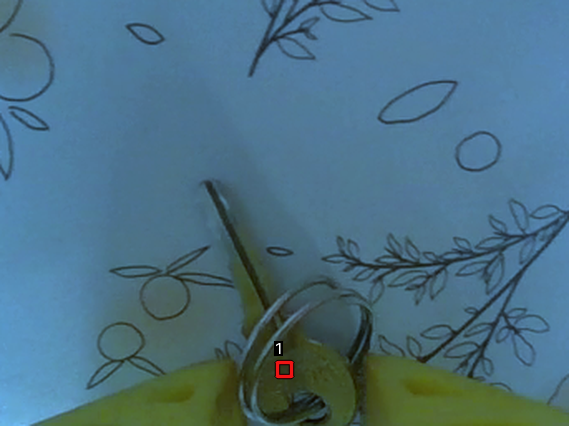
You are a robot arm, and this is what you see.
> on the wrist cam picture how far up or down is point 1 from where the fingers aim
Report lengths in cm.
0.6 up
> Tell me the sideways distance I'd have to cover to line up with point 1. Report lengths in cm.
0.2 left
